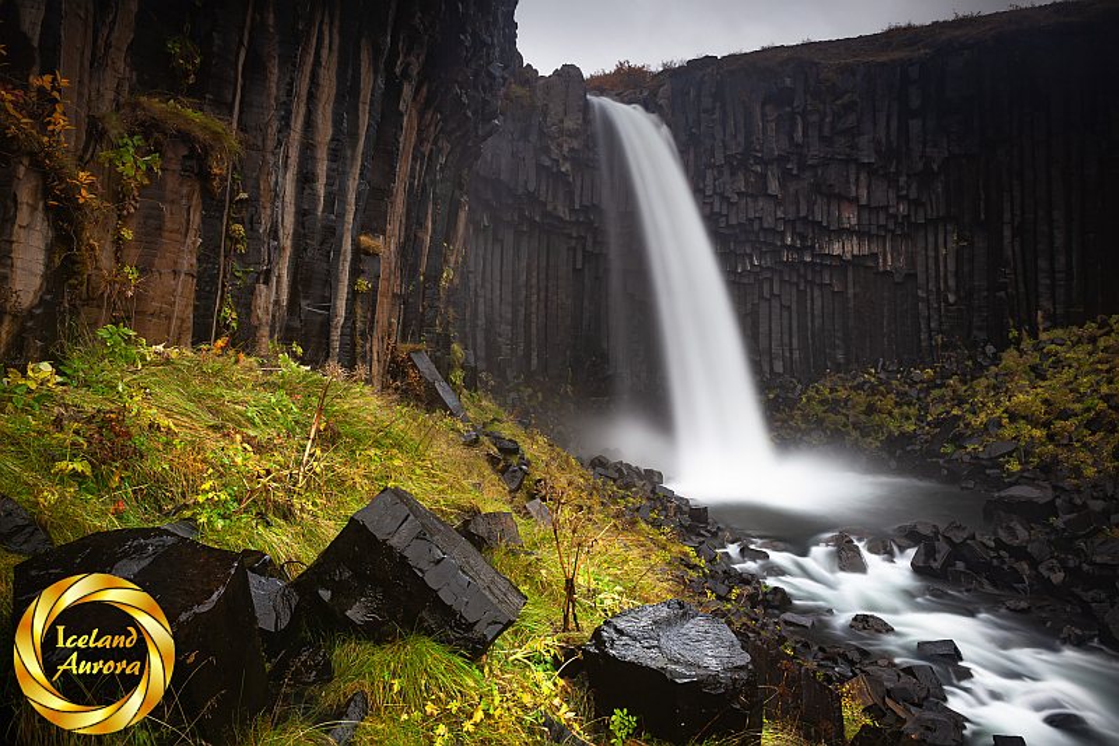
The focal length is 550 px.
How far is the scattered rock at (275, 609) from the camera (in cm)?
240.2
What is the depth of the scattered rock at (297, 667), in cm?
240.4
